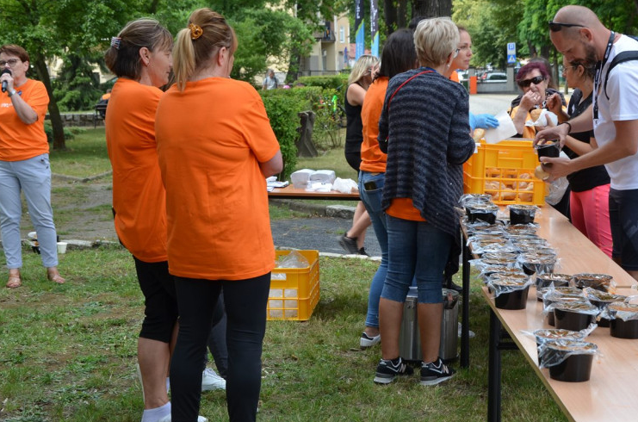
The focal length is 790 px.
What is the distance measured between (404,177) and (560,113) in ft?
5.80

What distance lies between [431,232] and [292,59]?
35547 mm

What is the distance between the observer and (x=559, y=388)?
2118mm

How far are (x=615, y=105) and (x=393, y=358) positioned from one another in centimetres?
196

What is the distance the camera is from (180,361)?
350 cm

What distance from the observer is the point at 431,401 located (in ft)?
14.5

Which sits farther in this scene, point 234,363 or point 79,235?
point 79,235

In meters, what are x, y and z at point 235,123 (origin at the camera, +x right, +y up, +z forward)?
(-0.34, 0.35, 3.21)

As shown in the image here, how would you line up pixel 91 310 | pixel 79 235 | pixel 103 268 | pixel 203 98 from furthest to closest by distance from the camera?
pixel 79 235 > pixel 103 268 > pixel 91 310 > pixel 203 98

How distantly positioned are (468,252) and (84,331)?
2.93 m

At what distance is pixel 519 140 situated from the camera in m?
4.82

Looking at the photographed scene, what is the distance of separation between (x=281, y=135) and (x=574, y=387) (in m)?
11.0

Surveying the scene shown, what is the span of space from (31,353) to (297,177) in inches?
95.1

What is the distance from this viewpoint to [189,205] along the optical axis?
3.28 meters

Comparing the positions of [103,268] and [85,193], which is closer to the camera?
[103,268]

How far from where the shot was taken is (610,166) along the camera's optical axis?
4153 millimetres

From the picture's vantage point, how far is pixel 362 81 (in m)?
6.24

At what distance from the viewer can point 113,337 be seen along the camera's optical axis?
18.6 feet

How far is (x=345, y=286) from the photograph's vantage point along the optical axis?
696 cm

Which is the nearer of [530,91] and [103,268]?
[530,91]

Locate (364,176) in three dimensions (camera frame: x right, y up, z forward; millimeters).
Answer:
(305, 232, 5265)

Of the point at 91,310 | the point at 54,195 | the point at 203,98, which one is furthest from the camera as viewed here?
the point at 54,195

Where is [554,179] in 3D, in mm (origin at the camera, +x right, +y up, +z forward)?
(1381, 184, 4585)
